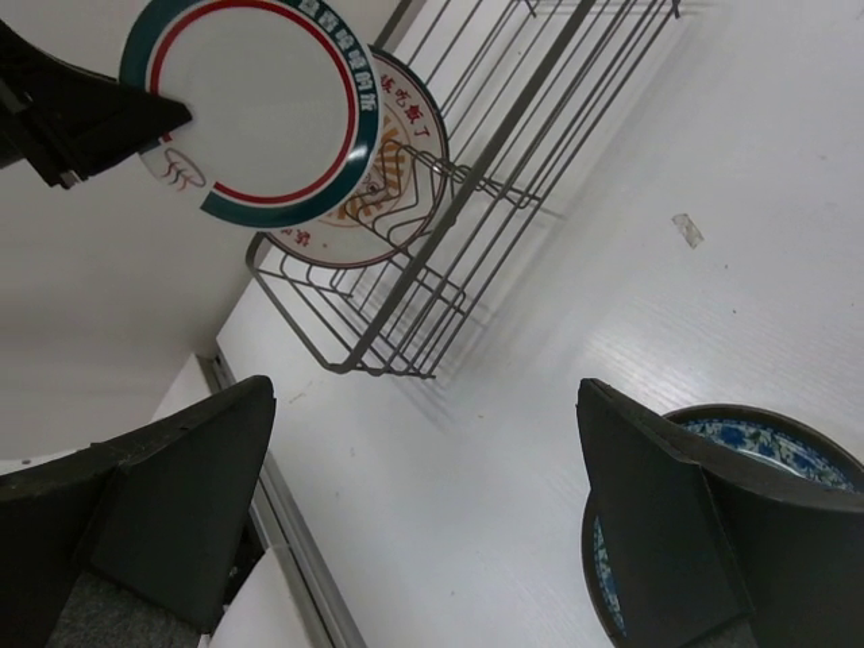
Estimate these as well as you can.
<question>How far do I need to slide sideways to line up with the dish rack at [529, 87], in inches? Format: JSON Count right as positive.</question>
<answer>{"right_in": 2.4}</answer>
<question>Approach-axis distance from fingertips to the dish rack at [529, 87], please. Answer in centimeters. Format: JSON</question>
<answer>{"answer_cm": 26.3}</answer>
